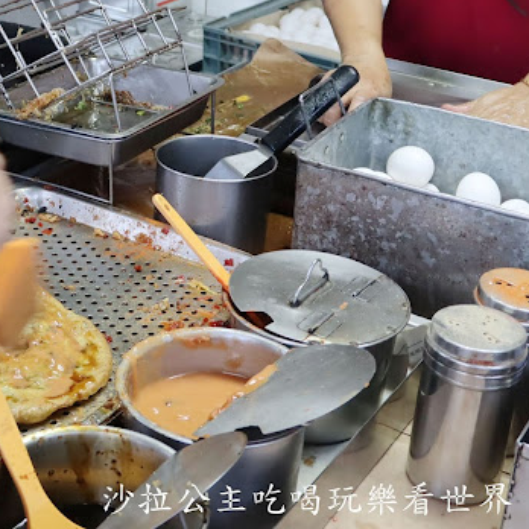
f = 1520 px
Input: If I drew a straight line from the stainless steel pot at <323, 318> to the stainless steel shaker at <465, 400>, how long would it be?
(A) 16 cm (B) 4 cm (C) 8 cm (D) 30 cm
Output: A
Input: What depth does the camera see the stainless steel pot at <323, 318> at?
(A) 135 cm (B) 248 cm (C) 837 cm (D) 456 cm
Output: A
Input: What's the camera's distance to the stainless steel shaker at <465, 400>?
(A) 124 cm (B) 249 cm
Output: A
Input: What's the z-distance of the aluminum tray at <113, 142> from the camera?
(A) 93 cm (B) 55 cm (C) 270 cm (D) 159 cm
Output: D
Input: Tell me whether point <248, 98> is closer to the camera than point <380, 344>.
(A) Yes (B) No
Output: B
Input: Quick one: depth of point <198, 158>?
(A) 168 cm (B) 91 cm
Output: A
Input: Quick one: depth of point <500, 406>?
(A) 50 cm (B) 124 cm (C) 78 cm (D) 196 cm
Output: B
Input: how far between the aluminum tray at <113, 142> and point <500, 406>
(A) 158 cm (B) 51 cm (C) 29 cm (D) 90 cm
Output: B
